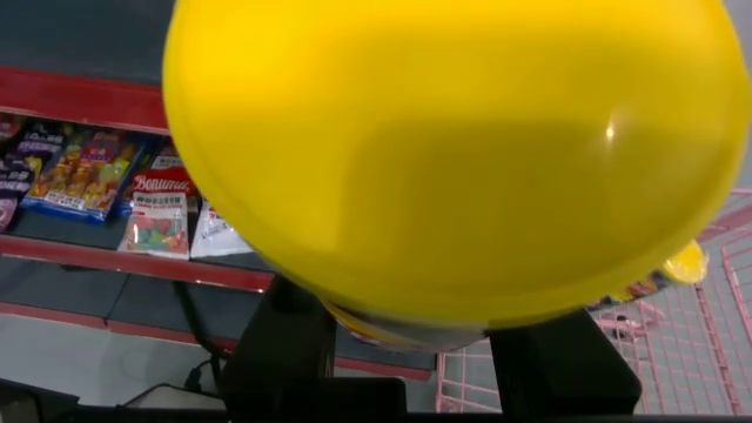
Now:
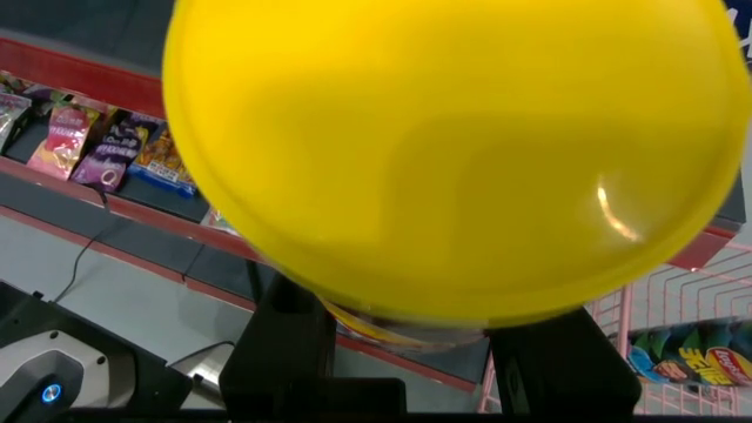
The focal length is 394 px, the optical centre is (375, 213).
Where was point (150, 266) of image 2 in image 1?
[63, 315]
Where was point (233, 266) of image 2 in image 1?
[163, 300]
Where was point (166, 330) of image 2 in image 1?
[90, 385]
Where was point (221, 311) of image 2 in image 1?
[155, 352]
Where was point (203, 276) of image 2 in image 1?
[129, 316]
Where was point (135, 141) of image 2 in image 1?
[26, 173]
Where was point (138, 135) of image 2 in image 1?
[29, 166]
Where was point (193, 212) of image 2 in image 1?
[104, 239]
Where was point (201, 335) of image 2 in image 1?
[133, 380]
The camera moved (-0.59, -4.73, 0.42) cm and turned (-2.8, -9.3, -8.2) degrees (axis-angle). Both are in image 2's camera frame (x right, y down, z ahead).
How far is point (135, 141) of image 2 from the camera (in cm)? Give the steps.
Same point in image 1: (26, 173)
Lens distortion: small
Corrected for the turn = (26, 173) rotated by (2.8, 9.3, 8.2) degrees = (133, 119)
Parallax in y = 119 - 141 = -22 px
Pixels from centre = 119 - 213 = -94 px
Depth = (focal length × move down - pixels from centre × move ahead) / parallax = (394 × (-4.73) - (-94) × 0.42) / (-22) = (-1863.62 - (-39.48)) / (-22) = -1824.14 / (-22) = 82.9 cm
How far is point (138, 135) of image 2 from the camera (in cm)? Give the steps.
Same point in image 1: (29, 166)
Lens distortion: small
Corrected for the turn = (29, 166) rotated by (2.8, 9.3, 8.2) degrees = (136, 113)
Parallax in y = 113 - 135 = -22 px
Pixels from centre = 113 - 213 = -100 px
Depth = (focal length × move down - pixels from centre × move ahead) / parallax = (394 × (-4.73) - (-100) × 0.42) / (-22) = (-1863.62 - (-42)) / (-22) = -1821.62 / (-22) = 82.8 cm
